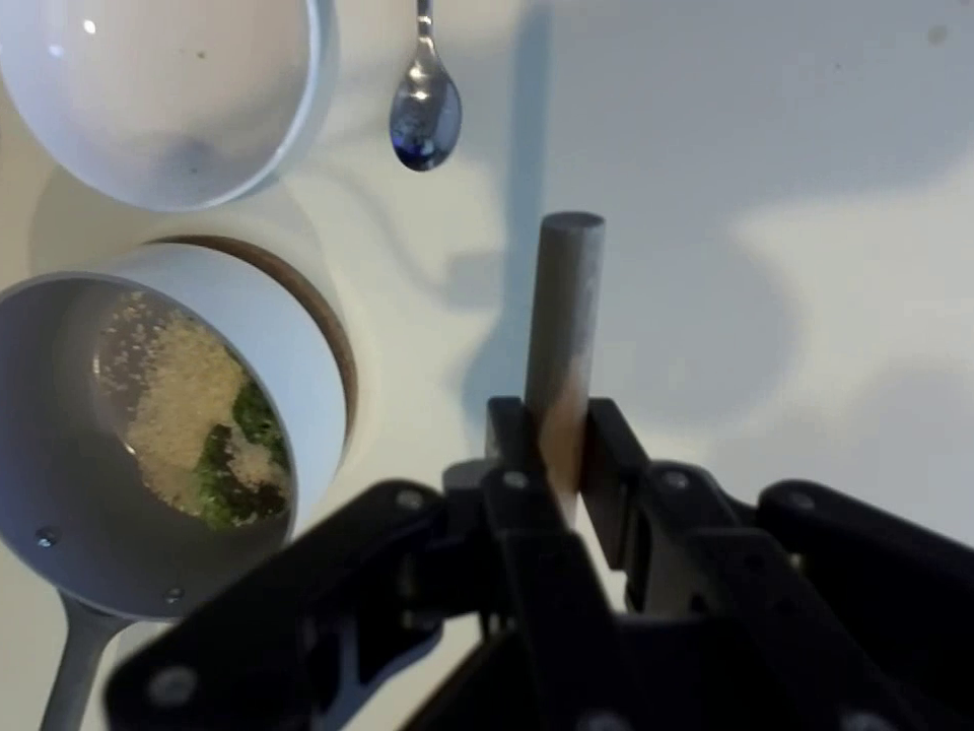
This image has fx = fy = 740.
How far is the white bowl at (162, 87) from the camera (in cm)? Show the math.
Actual size ~ 16.4 cm
Opposite edges: (15, 105), (316, 105)
Apparent size = 316 - 15 = 301 px
Depth = focal length * actual size / apparent size = 740 * 16.4 / 301 = 40.3 cm
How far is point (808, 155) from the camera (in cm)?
38.0
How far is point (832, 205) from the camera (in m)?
0.385
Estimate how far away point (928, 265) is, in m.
0.386
